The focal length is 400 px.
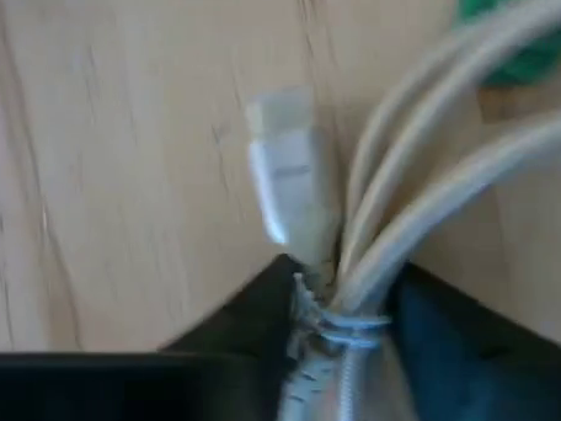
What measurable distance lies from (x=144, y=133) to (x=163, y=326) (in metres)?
0.041

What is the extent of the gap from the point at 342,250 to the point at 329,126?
0.085 ft

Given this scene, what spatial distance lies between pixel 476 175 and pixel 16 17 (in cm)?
10.1

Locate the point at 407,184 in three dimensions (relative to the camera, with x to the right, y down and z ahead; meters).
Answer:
(0.027, -0.006, 0.084)

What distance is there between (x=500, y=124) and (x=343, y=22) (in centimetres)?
4.0

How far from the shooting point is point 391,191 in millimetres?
80

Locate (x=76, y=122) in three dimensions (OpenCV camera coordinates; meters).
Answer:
(-0.043, -0.018, 0.086)

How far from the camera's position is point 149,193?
0.277 feet

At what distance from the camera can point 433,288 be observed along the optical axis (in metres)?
0.079

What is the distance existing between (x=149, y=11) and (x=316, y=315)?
72 millimetres

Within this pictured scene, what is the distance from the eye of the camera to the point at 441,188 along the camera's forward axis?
0.076 meters

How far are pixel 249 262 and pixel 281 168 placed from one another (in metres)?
0.021

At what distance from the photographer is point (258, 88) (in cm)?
8.1

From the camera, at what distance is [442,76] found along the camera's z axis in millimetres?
78

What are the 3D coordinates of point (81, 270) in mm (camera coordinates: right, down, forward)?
(-42, 13, 87)

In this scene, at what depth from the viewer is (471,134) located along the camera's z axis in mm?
83

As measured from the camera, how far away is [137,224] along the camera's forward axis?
85 millimetres

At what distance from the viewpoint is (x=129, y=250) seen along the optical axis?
0.085 meters
